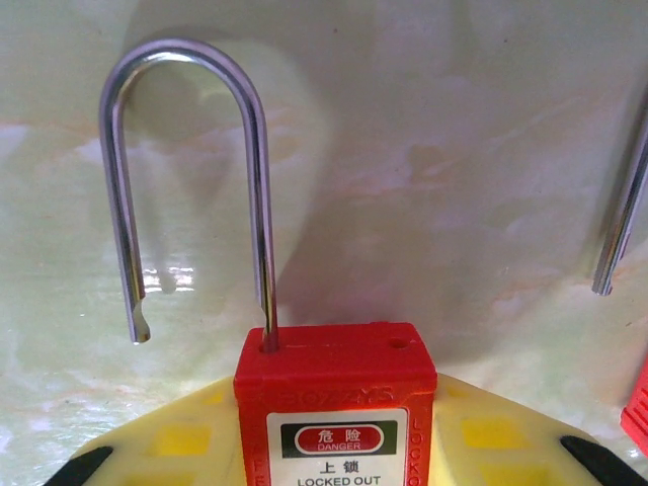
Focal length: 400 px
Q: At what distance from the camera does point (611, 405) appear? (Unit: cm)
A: 11.2 cm
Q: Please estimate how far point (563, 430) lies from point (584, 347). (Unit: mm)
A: 47 mm
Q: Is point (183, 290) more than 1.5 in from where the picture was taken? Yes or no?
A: Yes
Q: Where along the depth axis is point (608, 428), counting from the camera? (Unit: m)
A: 0.116 m
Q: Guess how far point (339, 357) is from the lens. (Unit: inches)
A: 3.2 in
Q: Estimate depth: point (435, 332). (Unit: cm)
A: 9.7 cm
